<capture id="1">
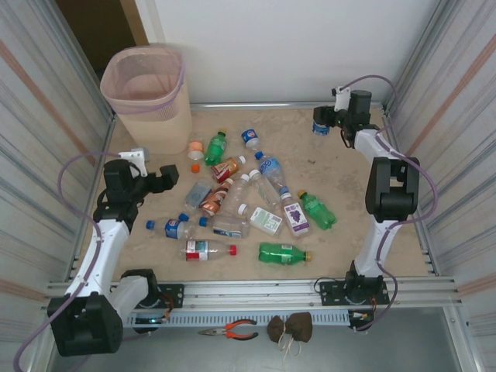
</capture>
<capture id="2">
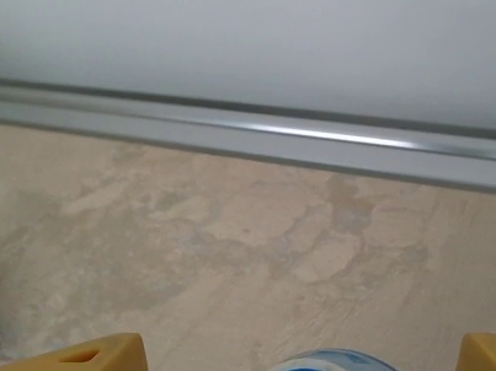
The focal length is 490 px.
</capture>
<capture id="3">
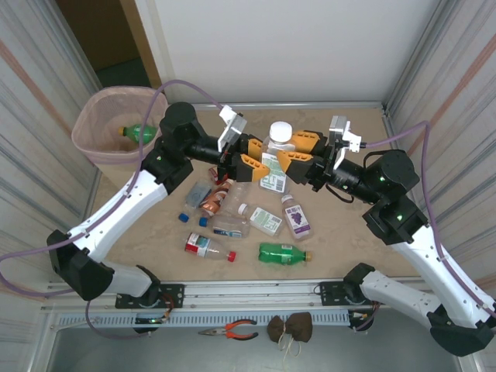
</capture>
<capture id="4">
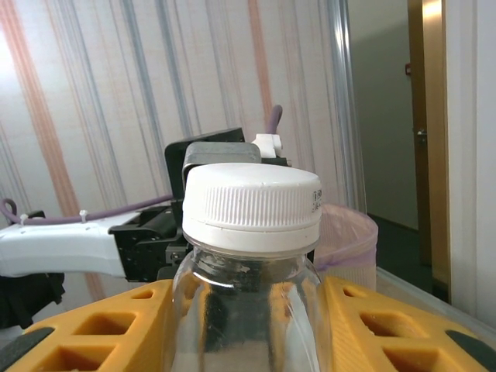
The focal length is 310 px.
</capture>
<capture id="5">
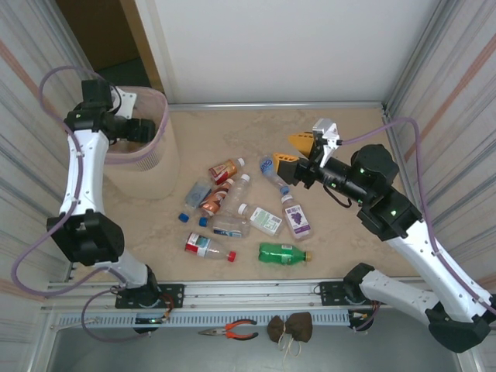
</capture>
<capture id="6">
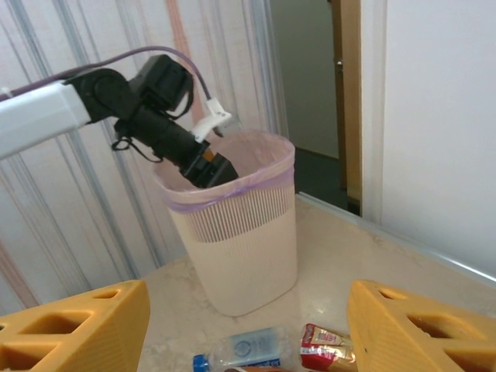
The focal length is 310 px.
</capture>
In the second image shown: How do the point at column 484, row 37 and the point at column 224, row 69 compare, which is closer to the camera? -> the point at column 484, row 37
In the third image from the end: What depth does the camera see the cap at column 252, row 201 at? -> 74 millimetres
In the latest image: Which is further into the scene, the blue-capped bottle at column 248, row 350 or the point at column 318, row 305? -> the point at column 318, row 305
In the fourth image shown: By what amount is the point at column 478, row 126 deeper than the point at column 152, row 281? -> 365 millimetres
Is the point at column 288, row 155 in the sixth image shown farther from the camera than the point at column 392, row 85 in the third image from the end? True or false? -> false
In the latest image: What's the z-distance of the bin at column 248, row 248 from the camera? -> 536 millimetres
